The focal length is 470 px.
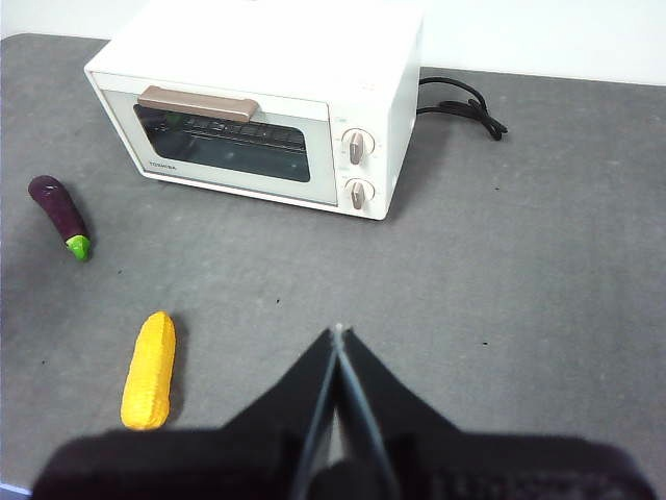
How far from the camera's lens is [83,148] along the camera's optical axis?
0.759 m

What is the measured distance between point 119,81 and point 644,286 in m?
0.665

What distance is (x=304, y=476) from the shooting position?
0.257 ft

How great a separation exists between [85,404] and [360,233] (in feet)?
1.239

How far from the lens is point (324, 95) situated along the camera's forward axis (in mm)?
484

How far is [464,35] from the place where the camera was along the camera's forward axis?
0.807 m

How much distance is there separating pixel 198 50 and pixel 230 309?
30.6 cm

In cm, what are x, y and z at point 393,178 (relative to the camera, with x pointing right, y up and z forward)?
(6.9, 9.2, 61.7)

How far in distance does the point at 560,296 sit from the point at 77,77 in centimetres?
90.3

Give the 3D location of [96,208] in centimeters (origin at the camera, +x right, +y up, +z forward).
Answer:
(-35.3, 5.7, 67.8)

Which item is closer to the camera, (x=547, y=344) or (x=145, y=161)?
(x=547, y=344)

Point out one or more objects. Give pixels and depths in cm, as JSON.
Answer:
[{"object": "table", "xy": [542, 271], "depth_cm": 58.8}]

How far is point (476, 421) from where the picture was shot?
0.484 m

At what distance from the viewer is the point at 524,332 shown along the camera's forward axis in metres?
0.540

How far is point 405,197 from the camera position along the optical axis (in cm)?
67.3

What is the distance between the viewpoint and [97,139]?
771 mm

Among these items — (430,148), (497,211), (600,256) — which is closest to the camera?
(600,256)

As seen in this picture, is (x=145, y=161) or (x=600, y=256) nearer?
(x=600, y=256)
